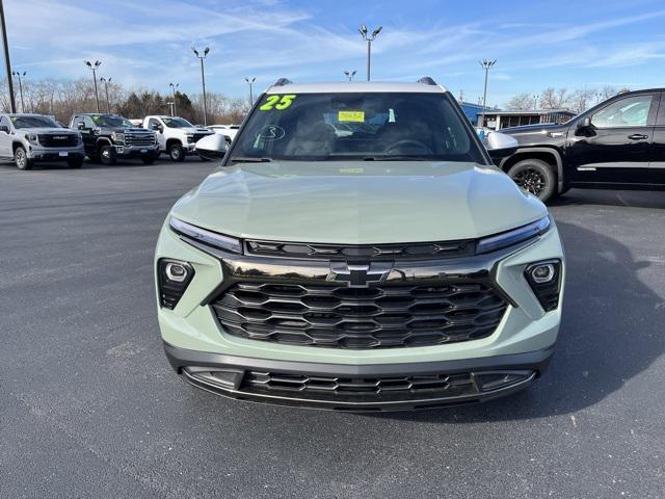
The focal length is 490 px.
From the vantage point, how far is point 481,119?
51.3 meters

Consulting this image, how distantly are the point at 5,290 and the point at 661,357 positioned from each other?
5.44 metres

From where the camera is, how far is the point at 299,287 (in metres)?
2.05

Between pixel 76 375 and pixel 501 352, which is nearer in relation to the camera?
pixel 501 352

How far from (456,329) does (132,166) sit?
19.2 meters

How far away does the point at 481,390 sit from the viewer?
2.12 metres

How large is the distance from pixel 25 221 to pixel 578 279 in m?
8.06

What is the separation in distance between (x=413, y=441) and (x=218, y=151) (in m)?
2.70

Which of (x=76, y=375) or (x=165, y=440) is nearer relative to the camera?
(x=165, y=440)

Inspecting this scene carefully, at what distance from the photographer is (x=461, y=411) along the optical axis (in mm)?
2652

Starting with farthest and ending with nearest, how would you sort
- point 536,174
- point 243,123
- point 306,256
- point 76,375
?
1. point 536,174
2. point 243,123
3. point 76,375
4. point 306,256

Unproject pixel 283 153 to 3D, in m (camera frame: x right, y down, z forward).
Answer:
(-0.34, -0.67, 3.43)

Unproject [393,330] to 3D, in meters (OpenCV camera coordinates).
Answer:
(0.26, 0.34, 2.07)

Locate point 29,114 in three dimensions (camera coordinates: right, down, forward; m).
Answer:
(-11.30, -5.02, 18.39)

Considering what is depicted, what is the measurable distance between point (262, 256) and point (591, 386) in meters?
2.14

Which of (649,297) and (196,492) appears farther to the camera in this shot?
(649,297)

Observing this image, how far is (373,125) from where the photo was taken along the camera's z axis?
11.7ft

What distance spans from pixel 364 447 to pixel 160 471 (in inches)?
37.2

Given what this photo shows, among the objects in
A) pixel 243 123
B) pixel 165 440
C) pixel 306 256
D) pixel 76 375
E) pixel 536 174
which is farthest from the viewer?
pixel 536 174

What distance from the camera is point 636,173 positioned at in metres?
8.00

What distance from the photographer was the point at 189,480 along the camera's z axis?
217 centimetres

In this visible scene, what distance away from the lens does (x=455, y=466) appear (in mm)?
2254

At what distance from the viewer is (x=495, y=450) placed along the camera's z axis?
2357 millimetres
